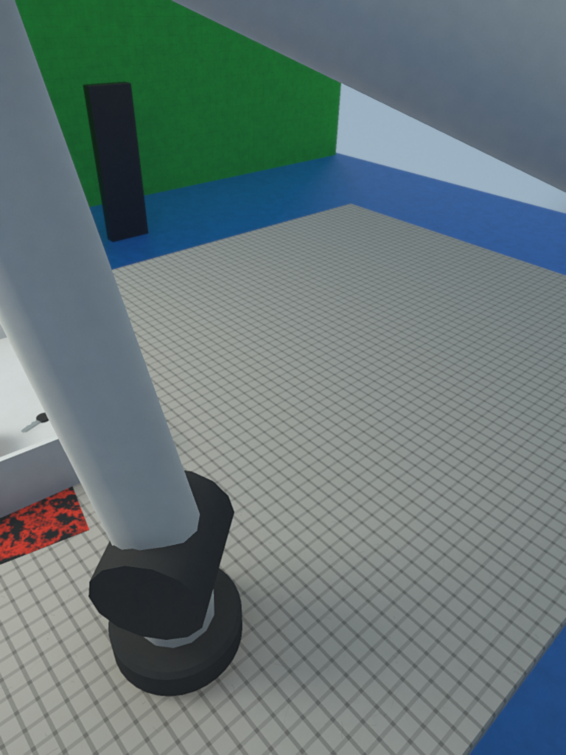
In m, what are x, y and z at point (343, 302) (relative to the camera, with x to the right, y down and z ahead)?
(0.118, -0.145, 1.070)

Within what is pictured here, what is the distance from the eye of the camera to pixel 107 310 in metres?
0.312

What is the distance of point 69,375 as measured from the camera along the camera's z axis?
312 millimetres

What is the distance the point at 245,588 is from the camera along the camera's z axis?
550mm

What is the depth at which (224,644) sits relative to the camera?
0.466 metres

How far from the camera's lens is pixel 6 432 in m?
0.727

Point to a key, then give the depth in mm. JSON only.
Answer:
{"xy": [38, 420], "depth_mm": 743}

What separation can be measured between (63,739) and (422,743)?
11.18 inches

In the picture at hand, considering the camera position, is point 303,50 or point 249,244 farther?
point 249,244

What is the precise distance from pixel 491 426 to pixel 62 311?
636 millimetres

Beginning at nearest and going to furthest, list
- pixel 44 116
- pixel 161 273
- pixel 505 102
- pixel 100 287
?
pixel 505 102 < pixel 44 116 < pixel 100 287 < pixel 161 273

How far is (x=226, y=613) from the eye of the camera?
19.26 inches

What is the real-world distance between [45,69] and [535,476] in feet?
12.704

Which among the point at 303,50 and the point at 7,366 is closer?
the point at 303,50

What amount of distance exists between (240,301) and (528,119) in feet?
2.821

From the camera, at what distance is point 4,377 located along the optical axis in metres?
0.830

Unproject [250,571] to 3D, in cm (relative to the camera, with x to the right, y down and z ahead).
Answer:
(-3.4, 19.9, 56.5)

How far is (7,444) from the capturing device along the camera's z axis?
2.324 ft
